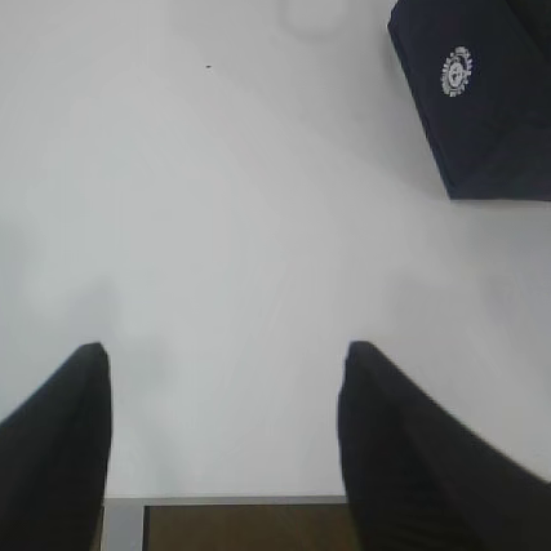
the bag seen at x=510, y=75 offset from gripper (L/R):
Right: 6.3 inches
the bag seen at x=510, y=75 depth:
13.9 inches
